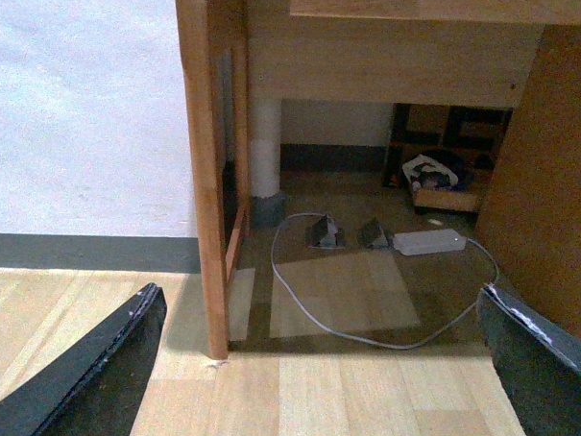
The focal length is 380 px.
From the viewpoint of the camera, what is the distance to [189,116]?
49.0 cm

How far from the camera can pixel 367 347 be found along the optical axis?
74.6cm

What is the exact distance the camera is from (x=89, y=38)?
0.713 m

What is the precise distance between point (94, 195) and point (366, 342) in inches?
26.96

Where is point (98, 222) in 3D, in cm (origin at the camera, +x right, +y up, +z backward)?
(-46.0, -1.0, -91.1)

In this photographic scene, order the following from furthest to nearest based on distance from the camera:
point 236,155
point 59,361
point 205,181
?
point 236,155 → point 205,181 → point 59,361

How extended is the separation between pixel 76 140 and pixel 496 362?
36.77 inches

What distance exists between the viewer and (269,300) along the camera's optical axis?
33.23 inches

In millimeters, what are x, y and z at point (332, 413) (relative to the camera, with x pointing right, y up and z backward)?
(70, -325, -633)

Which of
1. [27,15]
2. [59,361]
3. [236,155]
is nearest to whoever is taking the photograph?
[59,361]

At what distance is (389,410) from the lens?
638mm

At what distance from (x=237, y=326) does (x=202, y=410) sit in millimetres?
187

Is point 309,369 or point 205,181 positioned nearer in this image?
point 205,181

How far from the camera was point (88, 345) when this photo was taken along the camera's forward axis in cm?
7.5

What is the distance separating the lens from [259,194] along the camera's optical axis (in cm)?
105.5

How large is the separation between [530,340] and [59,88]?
35.93 inches

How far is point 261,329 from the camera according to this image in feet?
2.550

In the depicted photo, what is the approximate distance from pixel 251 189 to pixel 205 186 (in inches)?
19.81

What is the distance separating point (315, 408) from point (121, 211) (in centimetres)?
61.1

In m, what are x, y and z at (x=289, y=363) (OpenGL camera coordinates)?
(-0.002, -0.273, -0.716)

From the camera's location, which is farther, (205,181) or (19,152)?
(19,152)

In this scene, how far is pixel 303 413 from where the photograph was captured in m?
0.632

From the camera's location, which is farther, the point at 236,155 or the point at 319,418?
the point at 236,155
